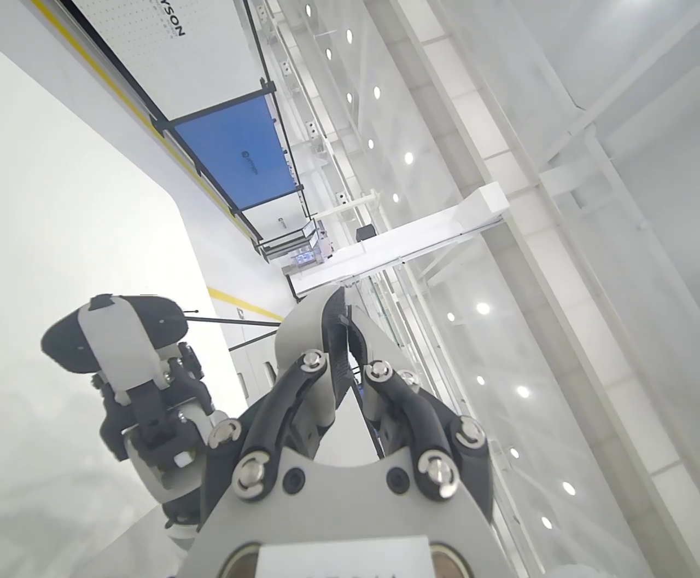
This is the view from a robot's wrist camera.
what is distance of the surface at [339, 74] to the camera
1) 7.47m
2) 4.86m
3) 17.60m
4) 11.46m
2
Range to the surface at [92, 160]?
1) 0.38m
2) 0.11m
3) 0.20m
1
Ranking the surface at [556, 422] and the surface at [627, 180] by distance from the camera, which comes out farther?
1) the surface at [627, 180]
2) the surface at [556, 422]
2
What is the distance between the surface at [313, 236] and the surface at [339, 74], measured point to point?
1) 3.64m
2) 2.44m
1
From where this photo was taken, how far away is the surface at [512, 263]?
1) 2.87m
2) 1.64m
1
